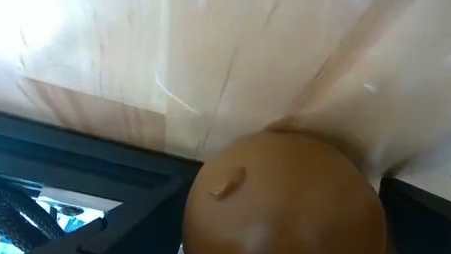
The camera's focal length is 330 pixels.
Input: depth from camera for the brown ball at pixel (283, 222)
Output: 7.4 centimetres
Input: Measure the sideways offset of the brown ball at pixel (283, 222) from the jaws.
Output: 0.3 centimetres to the left
